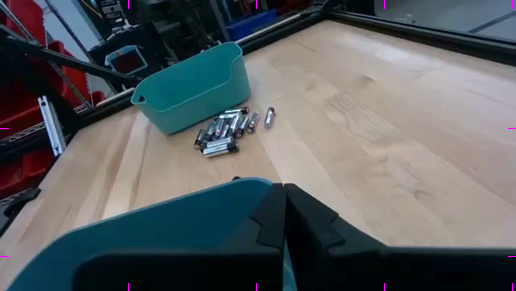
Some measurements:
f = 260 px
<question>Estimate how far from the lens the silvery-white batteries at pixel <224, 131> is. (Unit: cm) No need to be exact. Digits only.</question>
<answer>39</answer>
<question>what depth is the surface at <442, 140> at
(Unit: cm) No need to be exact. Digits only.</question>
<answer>25</answer>
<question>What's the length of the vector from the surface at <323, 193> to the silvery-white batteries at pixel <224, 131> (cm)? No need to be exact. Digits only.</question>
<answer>19</answer>
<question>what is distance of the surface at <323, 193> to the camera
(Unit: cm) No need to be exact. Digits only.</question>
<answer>25</answer>
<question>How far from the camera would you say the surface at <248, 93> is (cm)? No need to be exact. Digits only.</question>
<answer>47</answer>
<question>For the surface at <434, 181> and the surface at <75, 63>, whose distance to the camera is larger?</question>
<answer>surface at <75, 63></answer>
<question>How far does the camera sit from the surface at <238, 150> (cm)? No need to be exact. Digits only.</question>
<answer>36</answer>
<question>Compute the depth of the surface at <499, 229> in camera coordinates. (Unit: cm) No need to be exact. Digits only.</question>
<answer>18</answer>
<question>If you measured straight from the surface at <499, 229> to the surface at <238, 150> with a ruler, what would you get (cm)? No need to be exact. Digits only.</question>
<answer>27</answer>
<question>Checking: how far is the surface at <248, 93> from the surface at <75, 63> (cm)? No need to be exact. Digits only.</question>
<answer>45</answer>
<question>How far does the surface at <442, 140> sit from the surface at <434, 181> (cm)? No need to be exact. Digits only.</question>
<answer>6</answer>
